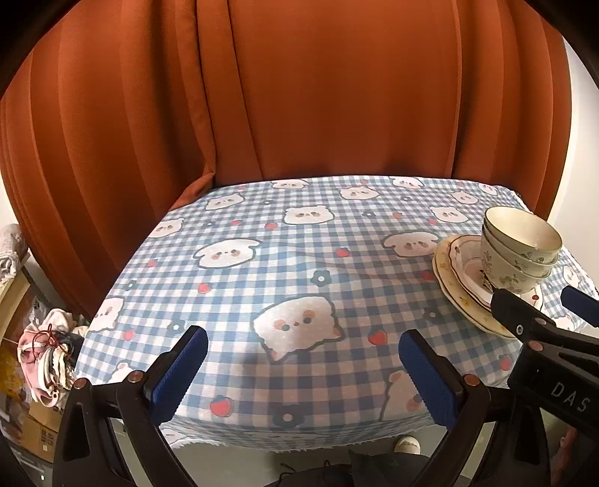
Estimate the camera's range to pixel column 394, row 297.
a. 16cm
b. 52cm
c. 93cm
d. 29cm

d. 29cm

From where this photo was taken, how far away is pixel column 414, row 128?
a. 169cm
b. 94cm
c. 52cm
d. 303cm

c. 52cm

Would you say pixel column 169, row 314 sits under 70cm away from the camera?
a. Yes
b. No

a. Yes

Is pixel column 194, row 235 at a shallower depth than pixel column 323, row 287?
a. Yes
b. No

b. No

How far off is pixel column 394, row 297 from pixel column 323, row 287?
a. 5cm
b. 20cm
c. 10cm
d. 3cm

c. 10cm

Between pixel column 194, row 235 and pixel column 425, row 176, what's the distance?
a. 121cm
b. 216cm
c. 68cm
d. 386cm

c. 68cm

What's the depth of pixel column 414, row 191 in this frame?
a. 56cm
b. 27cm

a. 56cm

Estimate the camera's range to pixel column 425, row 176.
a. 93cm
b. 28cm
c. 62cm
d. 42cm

c. 62cm

